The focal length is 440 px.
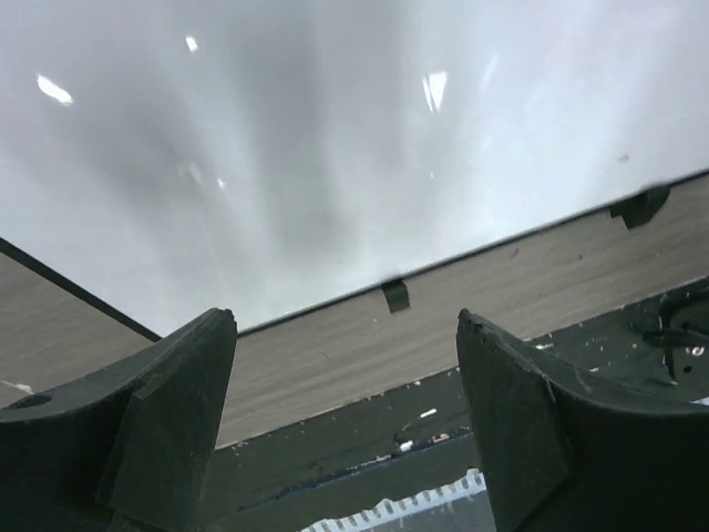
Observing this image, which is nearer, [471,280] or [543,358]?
[543,358]

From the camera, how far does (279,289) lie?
234mm

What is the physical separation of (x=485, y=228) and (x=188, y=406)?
17.7 cm

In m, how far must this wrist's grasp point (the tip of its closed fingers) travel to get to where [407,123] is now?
0.079

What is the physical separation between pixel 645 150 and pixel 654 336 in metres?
0.163

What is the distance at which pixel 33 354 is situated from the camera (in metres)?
0.279

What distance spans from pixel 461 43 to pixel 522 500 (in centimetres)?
13.5

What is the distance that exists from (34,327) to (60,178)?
0.172m

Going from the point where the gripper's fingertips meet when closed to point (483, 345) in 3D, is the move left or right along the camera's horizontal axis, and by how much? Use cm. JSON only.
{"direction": "right", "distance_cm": 3.9}

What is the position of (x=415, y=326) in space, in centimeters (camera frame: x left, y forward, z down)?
(-4.1, 29.4, 3.9)

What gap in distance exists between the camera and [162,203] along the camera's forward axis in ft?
0.557

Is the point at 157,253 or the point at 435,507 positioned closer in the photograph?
the point at 157,253

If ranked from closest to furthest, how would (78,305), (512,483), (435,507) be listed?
(512,483) < (78,305) < (435,507)

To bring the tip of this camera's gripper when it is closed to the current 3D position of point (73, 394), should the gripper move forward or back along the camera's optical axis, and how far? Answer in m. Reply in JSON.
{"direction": "back", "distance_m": 0.071}

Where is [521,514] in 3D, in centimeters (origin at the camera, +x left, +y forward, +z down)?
(-3.7, 9.5, 5.5)

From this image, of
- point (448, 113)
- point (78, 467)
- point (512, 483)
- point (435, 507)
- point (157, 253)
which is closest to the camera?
point (78, 467)

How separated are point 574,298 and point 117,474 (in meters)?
0.294

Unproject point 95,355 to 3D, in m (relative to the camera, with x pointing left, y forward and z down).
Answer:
(0.171, 0.283, 0.057)

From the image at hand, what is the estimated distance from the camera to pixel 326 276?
234 mm

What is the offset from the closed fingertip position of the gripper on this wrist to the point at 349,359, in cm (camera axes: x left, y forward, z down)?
(0.1, 15.1, 4.5)

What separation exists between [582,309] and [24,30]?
1.052ft

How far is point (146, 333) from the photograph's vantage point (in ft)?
0.772

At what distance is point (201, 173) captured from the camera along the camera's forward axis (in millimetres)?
163

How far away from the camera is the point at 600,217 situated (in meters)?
0.275

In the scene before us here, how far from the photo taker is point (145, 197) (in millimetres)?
166

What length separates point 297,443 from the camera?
0.324 m

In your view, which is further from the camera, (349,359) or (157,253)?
(349,359)
